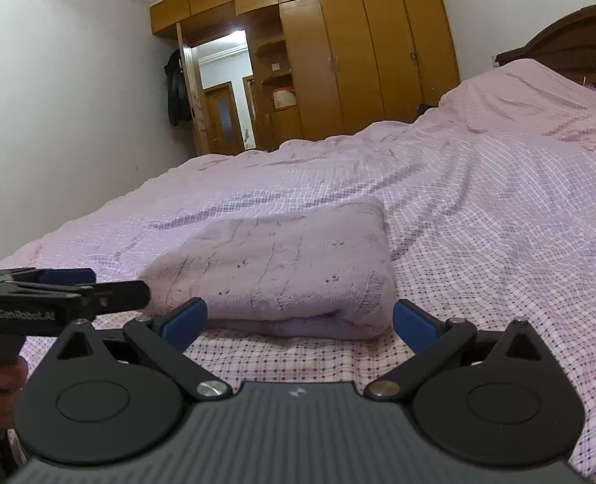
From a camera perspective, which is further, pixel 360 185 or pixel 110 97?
pixel 110 97

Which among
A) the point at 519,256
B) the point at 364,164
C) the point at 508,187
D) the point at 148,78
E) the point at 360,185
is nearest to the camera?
the point at 519,256

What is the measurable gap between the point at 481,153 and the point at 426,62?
8.565 ft

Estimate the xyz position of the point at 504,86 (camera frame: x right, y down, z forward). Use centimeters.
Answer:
(83.2, -62.0, 82.0)

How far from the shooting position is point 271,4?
2.270m

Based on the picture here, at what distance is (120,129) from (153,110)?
0.605m

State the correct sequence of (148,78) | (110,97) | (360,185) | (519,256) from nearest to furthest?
(519,256) < (360,185) < (110,97) < (148,78)

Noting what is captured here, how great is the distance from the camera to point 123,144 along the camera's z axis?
2.253m

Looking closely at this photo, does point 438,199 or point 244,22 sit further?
point 244,22

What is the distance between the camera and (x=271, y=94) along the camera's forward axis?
2.962 m

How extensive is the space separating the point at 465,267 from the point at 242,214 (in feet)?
1.193

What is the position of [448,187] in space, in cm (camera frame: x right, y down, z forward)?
(24.5, -8.8, 42.1)

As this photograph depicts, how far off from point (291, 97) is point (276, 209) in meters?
2.717

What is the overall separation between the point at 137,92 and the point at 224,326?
10.227 feet

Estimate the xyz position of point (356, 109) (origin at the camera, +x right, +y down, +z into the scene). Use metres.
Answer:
(0.575, -1.301, 2.617)

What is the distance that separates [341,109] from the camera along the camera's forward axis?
2634mm

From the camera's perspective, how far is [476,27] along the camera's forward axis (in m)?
1.611

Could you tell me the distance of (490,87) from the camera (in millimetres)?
887

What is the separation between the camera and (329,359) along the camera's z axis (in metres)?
0.165

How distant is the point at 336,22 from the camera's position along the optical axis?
2.268m

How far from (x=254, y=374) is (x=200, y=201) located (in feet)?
1.767

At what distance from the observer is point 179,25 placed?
2.322 metres

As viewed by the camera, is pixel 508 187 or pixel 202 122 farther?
pixel 202 122
